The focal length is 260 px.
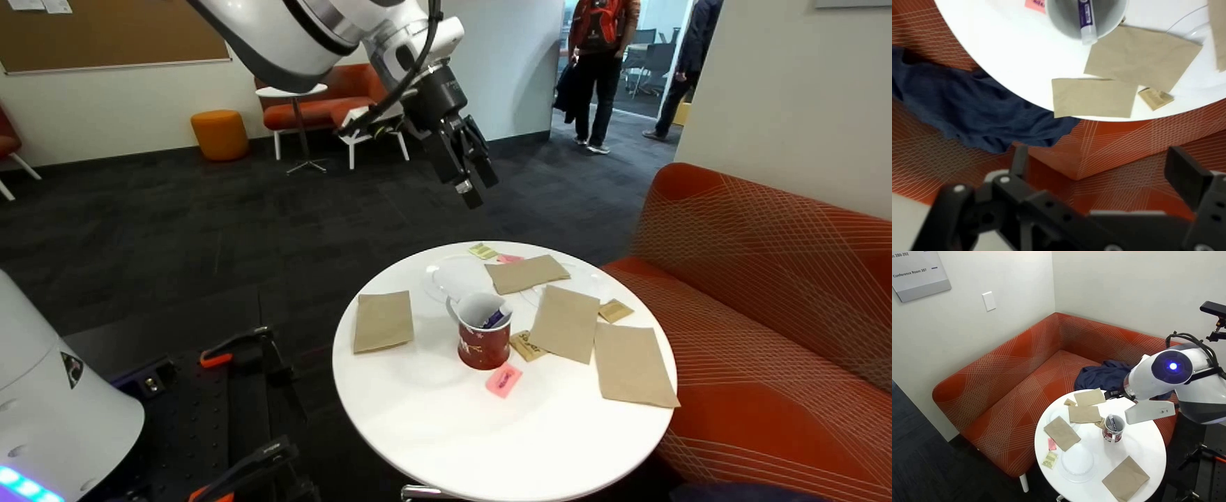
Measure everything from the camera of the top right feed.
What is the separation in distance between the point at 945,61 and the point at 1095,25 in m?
0.641

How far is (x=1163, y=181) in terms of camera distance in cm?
107.2

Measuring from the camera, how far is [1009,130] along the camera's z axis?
3.275 feet

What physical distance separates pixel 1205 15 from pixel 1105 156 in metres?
0.892

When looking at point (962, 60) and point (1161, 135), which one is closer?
point (962, 60)

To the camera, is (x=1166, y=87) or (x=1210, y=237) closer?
(x=1210, y=237)

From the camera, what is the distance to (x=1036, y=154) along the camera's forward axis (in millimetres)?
1252

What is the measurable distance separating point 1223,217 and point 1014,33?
405mm

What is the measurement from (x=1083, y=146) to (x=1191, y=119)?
1.451ft

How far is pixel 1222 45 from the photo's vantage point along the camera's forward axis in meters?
0.416

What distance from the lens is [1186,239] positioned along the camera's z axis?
7.5 centimetres

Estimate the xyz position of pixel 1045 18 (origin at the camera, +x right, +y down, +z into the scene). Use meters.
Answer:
(-0.022, -0.167, 0.402)

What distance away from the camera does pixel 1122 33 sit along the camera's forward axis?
411mm

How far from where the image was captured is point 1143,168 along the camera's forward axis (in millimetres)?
1158

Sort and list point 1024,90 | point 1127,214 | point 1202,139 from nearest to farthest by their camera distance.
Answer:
point 1127,214 < point 1024,90 < point 1202,139

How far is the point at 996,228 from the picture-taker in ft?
0.377

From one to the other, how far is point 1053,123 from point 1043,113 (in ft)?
0.198

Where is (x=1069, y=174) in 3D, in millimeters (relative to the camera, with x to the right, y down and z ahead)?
(56, 262, 1381)

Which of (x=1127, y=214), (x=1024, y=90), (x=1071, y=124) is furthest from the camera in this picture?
(x=1071, y=124)

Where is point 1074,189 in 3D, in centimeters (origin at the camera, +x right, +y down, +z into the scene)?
(8.3, 34.6, 139.5)

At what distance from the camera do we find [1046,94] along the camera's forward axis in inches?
21.11

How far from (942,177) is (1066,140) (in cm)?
52.9

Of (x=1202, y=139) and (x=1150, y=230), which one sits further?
(x=1202, y=139)
